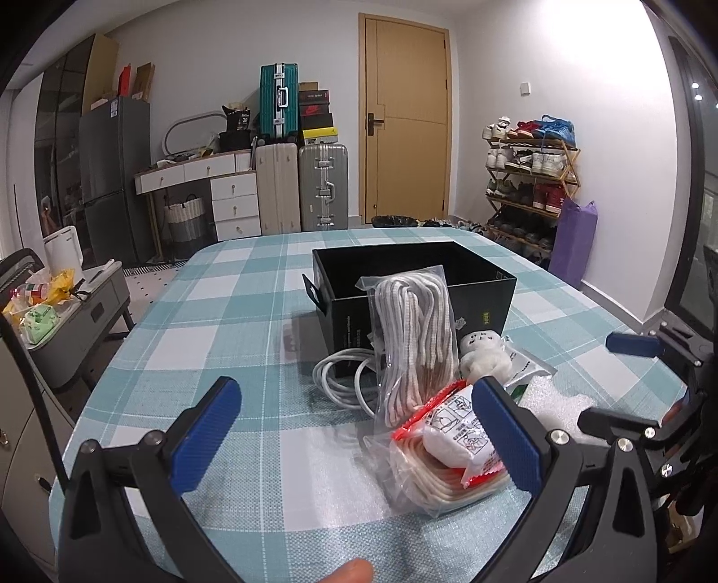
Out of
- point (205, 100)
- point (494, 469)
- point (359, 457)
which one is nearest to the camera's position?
point (494, 469)

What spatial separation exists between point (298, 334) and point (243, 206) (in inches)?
64.58

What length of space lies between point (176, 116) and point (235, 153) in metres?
0.772

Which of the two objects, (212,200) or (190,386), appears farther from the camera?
(212,200)

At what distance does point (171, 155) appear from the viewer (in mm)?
1498

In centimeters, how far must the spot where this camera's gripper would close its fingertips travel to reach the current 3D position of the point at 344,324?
5.3

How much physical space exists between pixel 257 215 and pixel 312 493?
1780mm

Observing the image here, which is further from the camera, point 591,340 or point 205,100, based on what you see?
point 205,100

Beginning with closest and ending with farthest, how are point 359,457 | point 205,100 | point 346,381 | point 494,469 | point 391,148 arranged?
point 494,469 → point 359,457 → point 346,381 → point 205,100 → point 391,148

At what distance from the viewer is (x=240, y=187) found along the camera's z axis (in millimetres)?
1540

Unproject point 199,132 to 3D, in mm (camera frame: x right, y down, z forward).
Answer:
(-1141, -1212, 1484)

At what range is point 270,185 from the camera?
5.167 ft

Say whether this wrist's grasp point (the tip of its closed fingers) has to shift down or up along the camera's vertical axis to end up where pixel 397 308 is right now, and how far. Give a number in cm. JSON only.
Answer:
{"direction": "up", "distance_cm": 3.0}

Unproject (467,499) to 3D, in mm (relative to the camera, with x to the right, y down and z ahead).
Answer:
(56, 101, 103)

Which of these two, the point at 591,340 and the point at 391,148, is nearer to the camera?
the point at 591,340

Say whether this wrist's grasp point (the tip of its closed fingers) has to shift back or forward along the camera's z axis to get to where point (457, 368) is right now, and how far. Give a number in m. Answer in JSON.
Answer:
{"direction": "forward", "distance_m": 0.032}

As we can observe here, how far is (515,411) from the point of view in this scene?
82 mm

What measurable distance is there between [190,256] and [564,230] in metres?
2.256

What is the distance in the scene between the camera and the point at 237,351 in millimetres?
228

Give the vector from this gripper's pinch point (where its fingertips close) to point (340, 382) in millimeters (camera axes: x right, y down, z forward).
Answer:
(-11, 27, 69)

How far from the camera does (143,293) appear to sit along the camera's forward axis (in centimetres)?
122.0

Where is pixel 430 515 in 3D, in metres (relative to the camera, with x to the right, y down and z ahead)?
(0.040, 0.116, 0.109)

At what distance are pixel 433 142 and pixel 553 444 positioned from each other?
2422 mm

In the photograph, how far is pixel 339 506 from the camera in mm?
116

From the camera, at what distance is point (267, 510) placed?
0.359 feet

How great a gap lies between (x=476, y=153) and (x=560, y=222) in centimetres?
110.7

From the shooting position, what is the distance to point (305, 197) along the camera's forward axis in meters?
1.661
